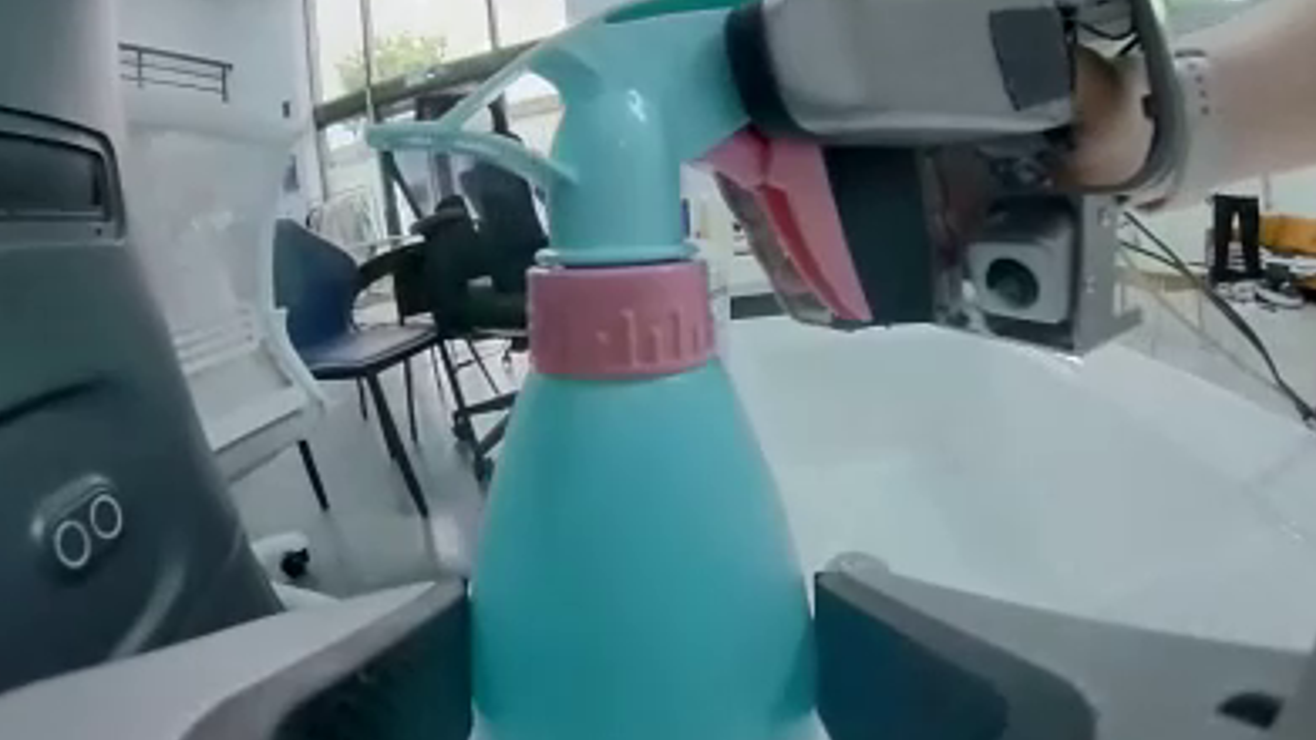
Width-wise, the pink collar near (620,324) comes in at 20 mm.
